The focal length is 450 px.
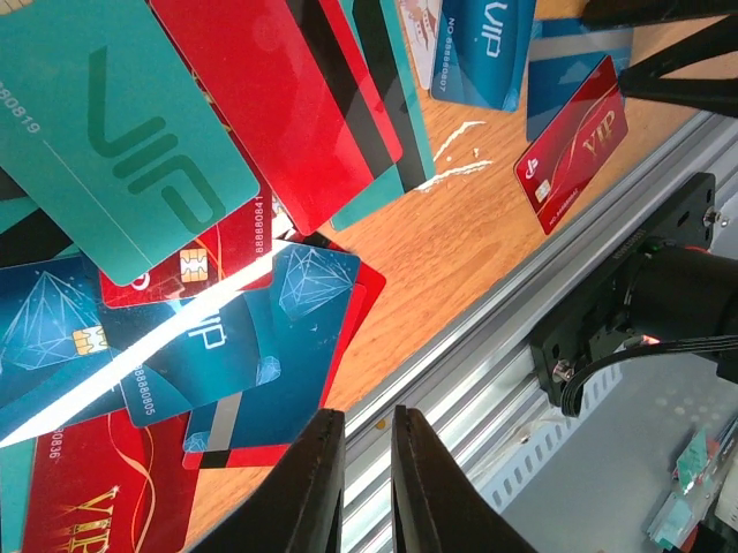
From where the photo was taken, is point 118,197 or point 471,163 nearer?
point 118,197

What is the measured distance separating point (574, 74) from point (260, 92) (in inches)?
6.61

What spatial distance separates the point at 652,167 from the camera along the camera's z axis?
0.969ft

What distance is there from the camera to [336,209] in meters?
0.17

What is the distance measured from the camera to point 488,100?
0.652ft

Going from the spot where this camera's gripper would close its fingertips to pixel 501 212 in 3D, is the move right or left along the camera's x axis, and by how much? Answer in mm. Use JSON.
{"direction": "right", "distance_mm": 67}

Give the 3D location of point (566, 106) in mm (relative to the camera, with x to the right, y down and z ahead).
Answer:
(103, -85, 230)

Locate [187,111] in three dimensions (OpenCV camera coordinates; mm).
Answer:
(-52, -47, 131)

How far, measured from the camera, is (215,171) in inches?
5.53

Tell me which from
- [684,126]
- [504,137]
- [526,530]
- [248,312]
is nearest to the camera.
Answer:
[248,312]

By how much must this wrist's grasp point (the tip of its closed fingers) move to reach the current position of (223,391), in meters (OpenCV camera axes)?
(-0.053, 0.010, 0.071)

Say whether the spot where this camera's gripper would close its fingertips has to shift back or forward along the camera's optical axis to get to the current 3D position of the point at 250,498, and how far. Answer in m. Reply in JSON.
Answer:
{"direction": "back", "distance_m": 0.036}

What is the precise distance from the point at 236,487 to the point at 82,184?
0.13 metres

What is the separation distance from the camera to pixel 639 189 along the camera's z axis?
0.967 feet

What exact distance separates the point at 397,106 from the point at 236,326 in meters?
0.10

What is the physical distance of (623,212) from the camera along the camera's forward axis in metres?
0.29

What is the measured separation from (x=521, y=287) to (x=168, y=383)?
0.19 metres

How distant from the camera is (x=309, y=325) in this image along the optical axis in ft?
0.59

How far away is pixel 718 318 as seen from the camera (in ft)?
0.81

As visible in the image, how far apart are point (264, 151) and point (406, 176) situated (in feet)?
0.21

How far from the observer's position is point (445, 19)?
6.87 inches

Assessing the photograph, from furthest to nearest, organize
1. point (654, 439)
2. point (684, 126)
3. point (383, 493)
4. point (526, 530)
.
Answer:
point (654, 439) → point (526, 530) → point (684, 126) → point (383, 493)

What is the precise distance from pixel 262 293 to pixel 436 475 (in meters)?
0.11

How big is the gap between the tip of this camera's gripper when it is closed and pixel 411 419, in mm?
14

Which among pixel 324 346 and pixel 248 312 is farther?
pixel 324 346

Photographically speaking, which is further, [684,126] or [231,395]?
[684,126]

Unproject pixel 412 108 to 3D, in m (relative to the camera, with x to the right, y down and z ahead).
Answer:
(0.019, -0.065, 0.178)
